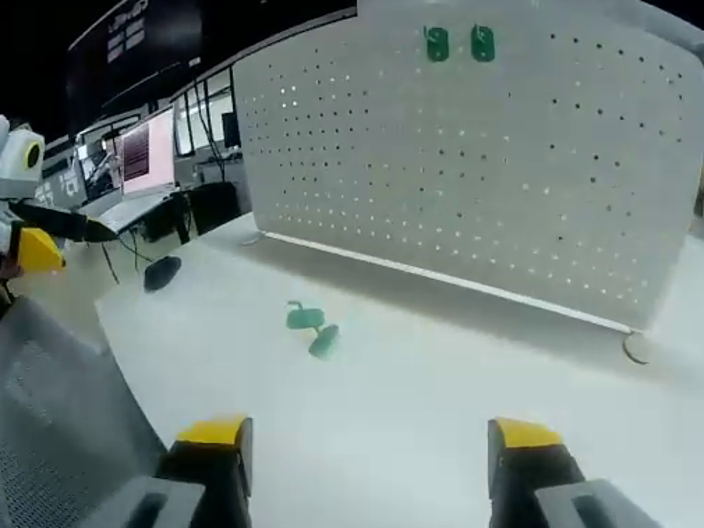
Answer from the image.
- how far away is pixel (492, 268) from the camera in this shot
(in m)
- 0.35 metres.
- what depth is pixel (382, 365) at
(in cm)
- 28 centimetres.
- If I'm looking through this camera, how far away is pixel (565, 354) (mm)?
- 251 millimetres.
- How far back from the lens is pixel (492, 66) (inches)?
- 9 inches.
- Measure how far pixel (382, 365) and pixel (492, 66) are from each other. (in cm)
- 34 centimetres.
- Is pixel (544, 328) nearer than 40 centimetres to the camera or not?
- Yep.
